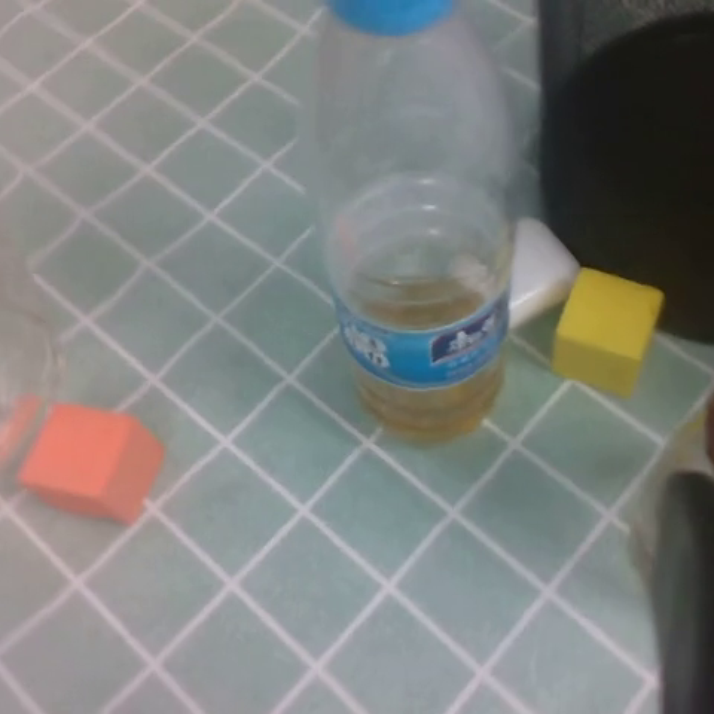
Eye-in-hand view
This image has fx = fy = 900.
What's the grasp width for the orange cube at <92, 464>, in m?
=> ~0.049 m.
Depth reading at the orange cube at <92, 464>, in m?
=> ~0.361 m.
